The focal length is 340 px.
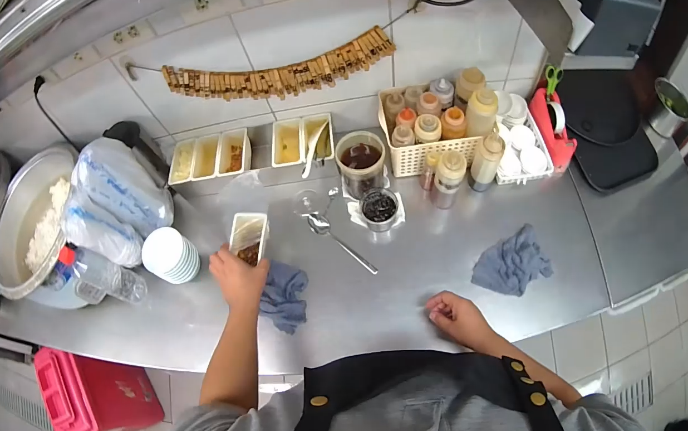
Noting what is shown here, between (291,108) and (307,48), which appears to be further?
(291,108)

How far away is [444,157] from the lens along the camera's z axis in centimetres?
64.6

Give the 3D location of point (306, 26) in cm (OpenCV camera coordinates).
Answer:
(-6.9, -35.9, 58.1)

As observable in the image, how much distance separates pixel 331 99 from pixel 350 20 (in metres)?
0.252

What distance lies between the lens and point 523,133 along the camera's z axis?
78.0cm

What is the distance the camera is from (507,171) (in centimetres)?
75.5

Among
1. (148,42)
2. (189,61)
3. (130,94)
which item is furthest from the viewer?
(130,94)

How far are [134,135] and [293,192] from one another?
1.391 ft

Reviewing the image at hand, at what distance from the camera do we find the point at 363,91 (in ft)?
2.653

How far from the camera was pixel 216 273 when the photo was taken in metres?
0.619

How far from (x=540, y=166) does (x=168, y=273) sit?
35.72 inches

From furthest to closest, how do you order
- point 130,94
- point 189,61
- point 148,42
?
point 130,94, point 189,61, point 148,42

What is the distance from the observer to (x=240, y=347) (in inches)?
19.58

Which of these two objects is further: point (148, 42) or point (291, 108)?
point (291, 108)

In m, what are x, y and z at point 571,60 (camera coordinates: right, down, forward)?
(0.339, -0.216, 0.382)

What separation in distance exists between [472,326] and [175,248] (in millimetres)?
612

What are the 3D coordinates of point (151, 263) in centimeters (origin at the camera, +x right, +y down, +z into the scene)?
(-42.5, 11.6, 67.2)

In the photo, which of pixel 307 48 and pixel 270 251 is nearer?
pixel 307 48

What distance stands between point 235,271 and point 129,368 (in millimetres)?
1134

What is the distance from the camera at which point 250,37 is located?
587 mm

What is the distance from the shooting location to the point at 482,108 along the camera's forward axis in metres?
0.632

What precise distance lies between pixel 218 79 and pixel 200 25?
14.3 centimetres

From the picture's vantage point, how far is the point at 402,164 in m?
0.764
